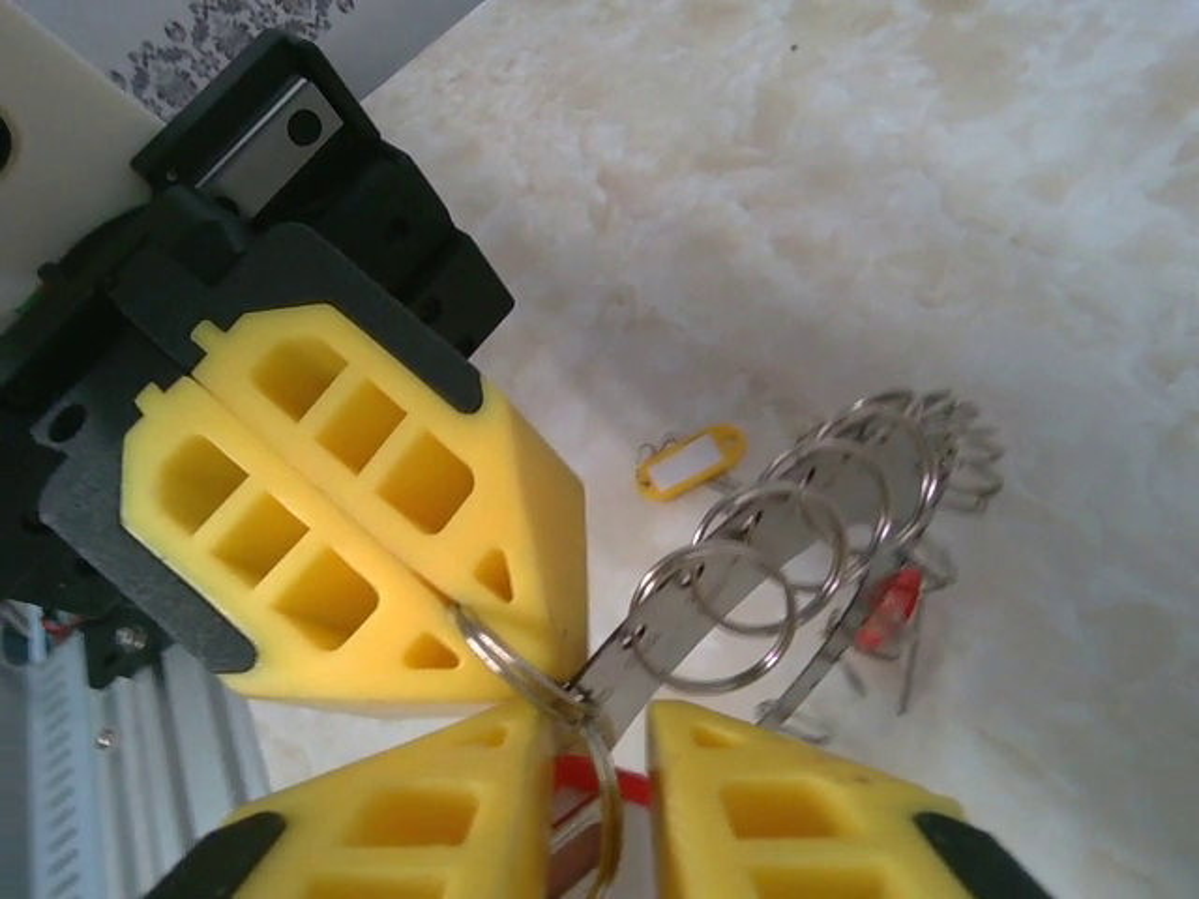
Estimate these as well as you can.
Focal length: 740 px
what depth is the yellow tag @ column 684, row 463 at Its depth is about 31 centimeters.
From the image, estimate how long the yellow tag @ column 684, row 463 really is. I'd guess 5 centimeters.
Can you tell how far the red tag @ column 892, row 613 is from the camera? The red tag @ column 892, row 613 sits about 25 centimeters away.
